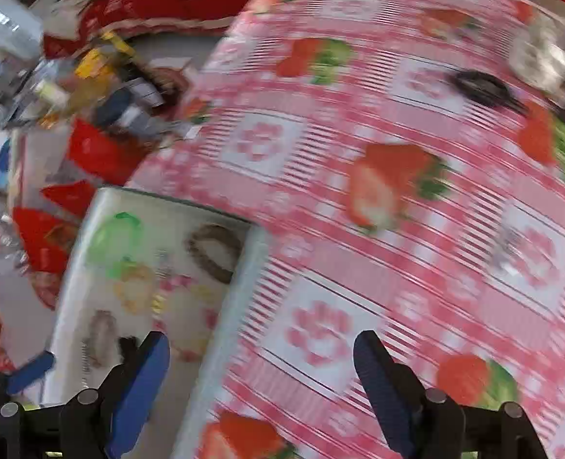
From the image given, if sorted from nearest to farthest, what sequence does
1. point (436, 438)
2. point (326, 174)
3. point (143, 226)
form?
1. point (436, 438)
2. point (326, 174)
3. point (143, 226)

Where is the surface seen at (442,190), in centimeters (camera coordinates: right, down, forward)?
(12.2, -3.2, 20.4)

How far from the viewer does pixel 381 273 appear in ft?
0.66

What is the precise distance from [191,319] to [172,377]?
0.06 meters

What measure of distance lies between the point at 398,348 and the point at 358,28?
0.33m

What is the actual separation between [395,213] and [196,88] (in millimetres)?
287

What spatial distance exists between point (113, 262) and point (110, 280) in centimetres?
2.0

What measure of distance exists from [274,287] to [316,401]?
92mm

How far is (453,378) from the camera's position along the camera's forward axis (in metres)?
0.16

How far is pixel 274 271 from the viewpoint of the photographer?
228 mm

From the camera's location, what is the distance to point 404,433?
6.3 cm

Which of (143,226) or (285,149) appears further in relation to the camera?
(143,226)

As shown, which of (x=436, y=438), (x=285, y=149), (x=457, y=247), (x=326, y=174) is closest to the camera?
(x=436, y=438)

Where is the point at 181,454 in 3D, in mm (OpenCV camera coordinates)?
(-76, 173, 173)

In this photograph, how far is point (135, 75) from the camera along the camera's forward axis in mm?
541

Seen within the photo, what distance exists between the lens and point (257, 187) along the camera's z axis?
0.846 feet

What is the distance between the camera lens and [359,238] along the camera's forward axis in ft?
0.70

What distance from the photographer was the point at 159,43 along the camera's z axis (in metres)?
1.39

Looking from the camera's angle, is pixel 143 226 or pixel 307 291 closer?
pixel 307 291

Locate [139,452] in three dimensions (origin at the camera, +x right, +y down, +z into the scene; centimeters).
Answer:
(-13.8, 21.6, 20.5)

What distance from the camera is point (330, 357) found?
0.19m

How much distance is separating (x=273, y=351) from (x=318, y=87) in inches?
9.64

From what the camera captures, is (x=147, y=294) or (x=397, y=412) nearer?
(x=397, y=412)
